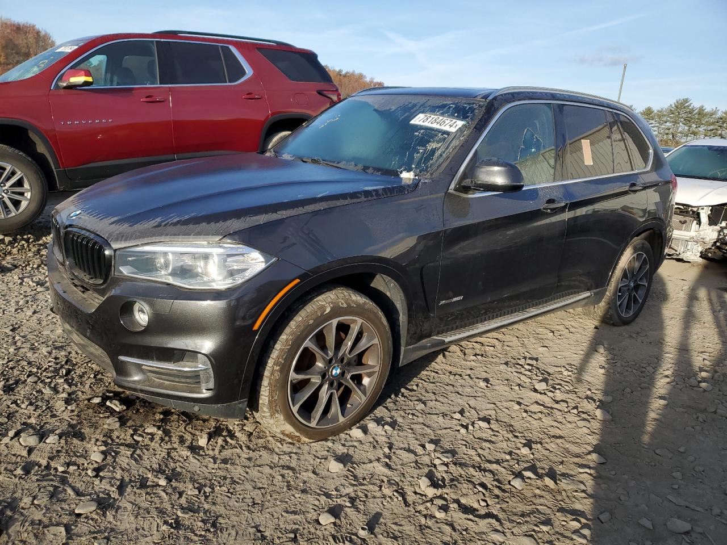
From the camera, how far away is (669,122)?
48750 millimetres

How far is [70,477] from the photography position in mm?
2465

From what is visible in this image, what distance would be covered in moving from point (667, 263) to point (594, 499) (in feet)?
19.0

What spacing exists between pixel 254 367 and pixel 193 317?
0.36 m

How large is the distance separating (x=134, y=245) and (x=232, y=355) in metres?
0.64

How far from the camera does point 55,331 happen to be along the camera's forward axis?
384cm

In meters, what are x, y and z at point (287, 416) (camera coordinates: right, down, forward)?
(-0.36, 0.68, 2.67)

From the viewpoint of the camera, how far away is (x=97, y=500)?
2350 mm

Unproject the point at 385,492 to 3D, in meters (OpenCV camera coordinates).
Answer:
(0.10, 1.00, 2.57)

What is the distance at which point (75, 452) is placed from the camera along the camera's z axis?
2627 mm

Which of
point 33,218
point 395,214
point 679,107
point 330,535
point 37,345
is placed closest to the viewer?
point 330,535

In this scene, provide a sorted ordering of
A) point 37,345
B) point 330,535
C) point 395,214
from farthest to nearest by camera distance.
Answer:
1. point 37,345
2. point 395,214
3. point 330,535

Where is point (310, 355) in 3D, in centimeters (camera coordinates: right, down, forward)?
(-26, 40, 276)

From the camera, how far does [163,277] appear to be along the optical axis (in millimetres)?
2391

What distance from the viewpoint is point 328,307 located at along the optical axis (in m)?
2.63

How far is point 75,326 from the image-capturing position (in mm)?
2717

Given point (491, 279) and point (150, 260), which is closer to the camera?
point (150, 260)

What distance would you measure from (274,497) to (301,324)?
77cm

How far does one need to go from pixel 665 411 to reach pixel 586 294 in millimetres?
1031

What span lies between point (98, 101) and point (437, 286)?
4282mm

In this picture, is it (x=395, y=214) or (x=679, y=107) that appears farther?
(x=679, y=107)

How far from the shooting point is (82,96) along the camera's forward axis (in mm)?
5469

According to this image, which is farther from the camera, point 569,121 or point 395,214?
point 569,121
